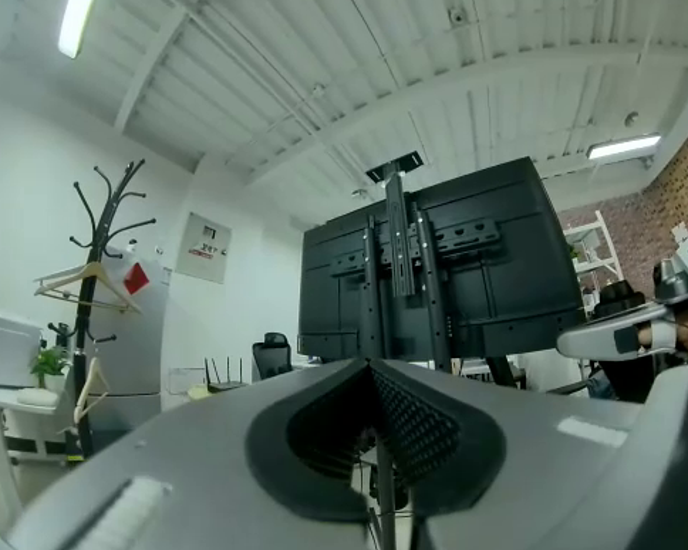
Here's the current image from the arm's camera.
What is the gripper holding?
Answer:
Nothing, as far as can be seen.
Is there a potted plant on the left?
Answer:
Yes, there is.
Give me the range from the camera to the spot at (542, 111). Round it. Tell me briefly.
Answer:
About 4 ft from the camera.
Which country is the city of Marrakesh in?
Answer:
Morocco
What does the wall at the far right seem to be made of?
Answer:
It seems to be made of brick.
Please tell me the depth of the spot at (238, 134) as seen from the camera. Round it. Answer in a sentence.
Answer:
It's about 6 ft away.
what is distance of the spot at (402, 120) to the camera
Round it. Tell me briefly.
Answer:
Approximately 5 ft.
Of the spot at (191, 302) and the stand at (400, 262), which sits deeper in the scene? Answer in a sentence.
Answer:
I think the spot at (191, 302).
